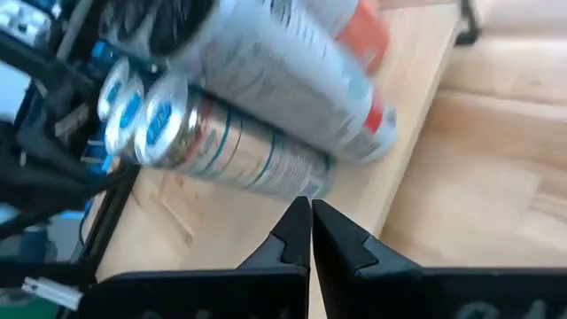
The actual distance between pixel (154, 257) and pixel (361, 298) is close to 48.6 cm.
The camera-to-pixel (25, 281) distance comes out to 51.5 cm.
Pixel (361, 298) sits 5.5 cm from the camera.
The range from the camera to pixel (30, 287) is 51.5 cm.
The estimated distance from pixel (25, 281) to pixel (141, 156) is 58.0 cm.
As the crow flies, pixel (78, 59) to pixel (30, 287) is 61.2 cm.
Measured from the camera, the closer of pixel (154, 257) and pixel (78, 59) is pixel (154, 257).
